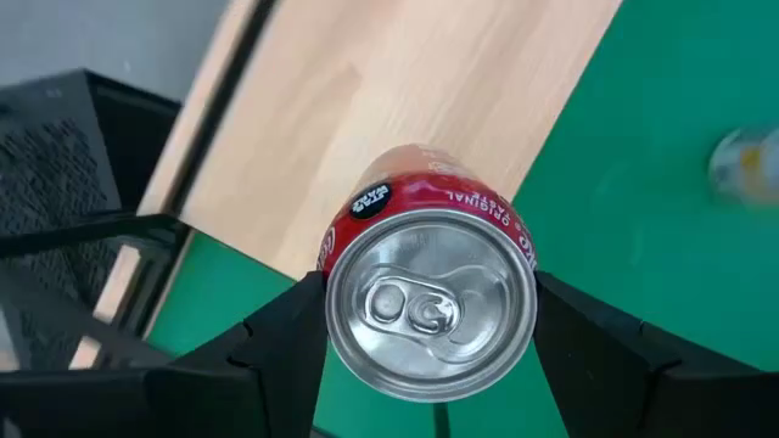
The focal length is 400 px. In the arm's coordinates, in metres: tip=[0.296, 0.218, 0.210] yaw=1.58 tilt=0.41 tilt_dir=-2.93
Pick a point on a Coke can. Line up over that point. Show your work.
Coke can: pixel (426, 262)
Going straight down, the gripper lands at: (429, 291)
Error right in the image ≈ 0.000 m
Error up in the image ≈ 0.008 m
Image right, in the arm's axes = (cos(yaw), sin(yaw)) = (cos(1.58), sin(1.58)) = (-0.009, 1.000)
Image up, in the arm's axes = (-sin(yaw), cos(yaw)) = (-1.000, -0.009)
Move = error right × image right + error up × image up = 0.000 × (-0.009, 1.000) + 0.008 × (-1.000, -0.009) = (-0.008, 0.000) m
Goal = tip + move = (0.296, 0.218) + (-0.008, 0.000) = (0.288, 0.218) m
Length of the move = √((-0.008)² + 0.000²) = 0.008 m
Lined up before the move (within 0.02 m)? 0.008 < 0.02, so yes
